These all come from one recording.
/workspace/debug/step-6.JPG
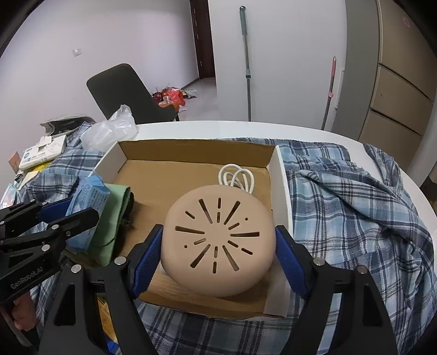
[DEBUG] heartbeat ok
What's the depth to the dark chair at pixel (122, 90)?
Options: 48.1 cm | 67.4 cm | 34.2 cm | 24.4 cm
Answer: 67.4 cm
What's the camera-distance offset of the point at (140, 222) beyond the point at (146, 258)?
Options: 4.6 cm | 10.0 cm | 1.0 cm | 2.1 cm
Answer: 10.0 cm
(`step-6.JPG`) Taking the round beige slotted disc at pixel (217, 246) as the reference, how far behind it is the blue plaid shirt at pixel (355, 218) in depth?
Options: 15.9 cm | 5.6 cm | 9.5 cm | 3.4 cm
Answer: 5.6 cm
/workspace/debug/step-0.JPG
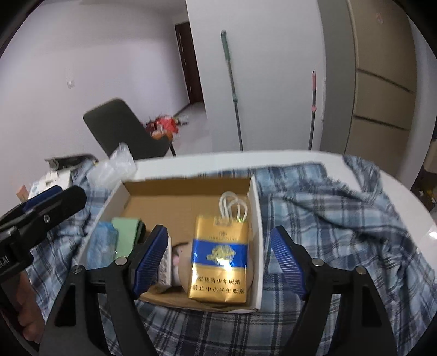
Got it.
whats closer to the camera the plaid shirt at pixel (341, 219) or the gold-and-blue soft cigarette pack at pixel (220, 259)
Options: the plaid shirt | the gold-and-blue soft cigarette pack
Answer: the gold-and-blue soft cigarette pack
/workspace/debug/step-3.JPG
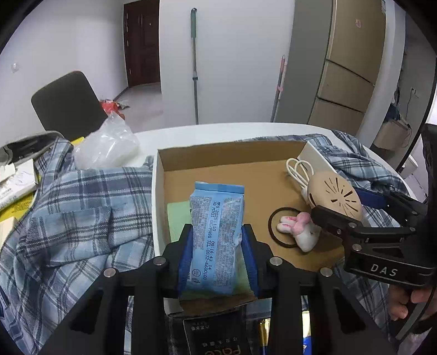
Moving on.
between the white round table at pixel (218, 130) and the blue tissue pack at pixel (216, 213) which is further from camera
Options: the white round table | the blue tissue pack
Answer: the white round table
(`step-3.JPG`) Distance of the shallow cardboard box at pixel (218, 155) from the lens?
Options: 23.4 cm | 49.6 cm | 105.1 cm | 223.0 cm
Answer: 23.4 cm
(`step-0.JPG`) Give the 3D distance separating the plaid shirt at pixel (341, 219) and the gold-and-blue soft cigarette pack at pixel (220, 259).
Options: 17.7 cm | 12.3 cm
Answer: 17.7 cm
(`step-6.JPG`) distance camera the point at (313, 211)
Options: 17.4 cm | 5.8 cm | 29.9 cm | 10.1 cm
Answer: 17.4 cm
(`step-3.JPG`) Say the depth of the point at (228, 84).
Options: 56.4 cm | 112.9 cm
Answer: 112.9 cm
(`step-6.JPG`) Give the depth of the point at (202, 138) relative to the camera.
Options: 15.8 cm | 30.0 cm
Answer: 30.0 cm
